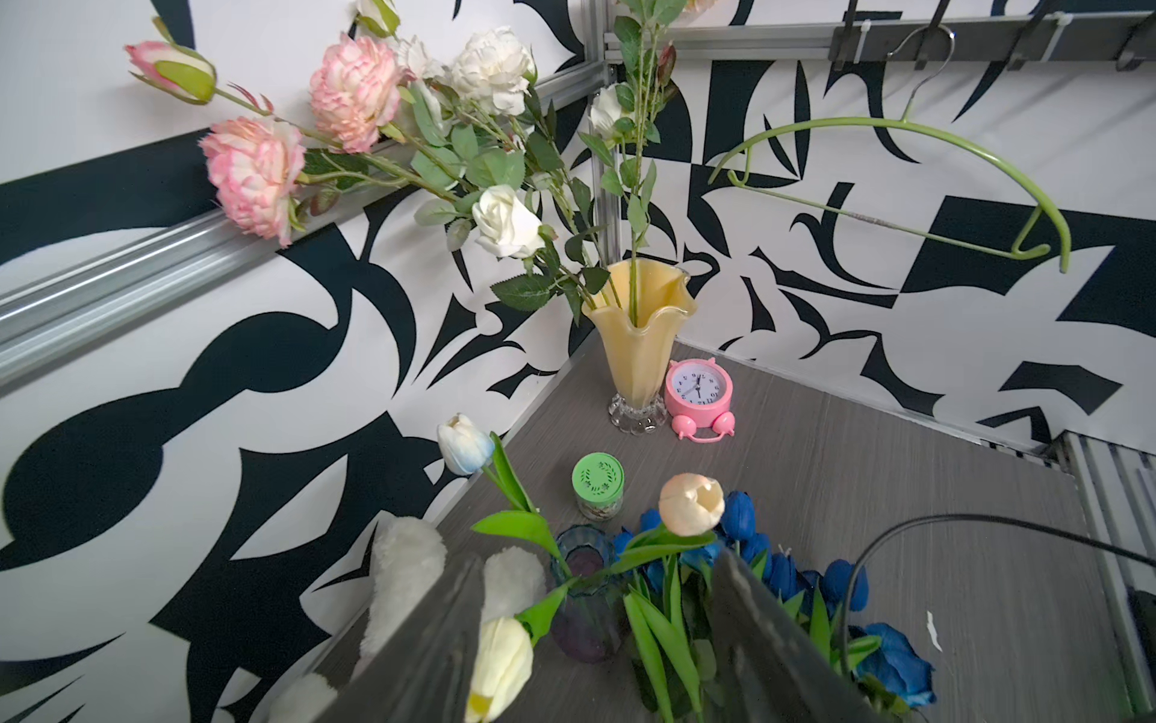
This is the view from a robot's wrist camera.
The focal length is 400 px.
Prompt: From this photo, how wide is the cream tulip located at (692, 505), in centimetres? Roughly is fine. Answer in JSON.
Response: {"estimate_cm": 4}

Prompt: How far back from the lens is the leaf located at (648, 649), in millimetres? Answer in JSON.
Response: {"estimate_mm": 376}

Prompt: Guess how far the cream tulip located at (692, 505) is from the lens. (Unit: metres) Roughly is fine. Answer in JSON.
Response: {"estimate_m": 0.23}

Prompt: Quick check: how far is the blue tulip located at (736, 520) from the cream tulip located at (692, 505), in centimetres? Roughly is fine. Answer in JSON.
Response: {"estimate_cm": 22}

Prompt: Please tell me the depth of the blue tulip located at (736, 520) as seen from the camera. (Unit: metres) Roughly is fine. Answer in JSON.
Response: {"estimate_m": 0.41}

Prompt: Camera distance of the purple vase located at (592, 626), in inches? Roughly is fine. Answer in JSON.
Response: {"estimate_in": 15}

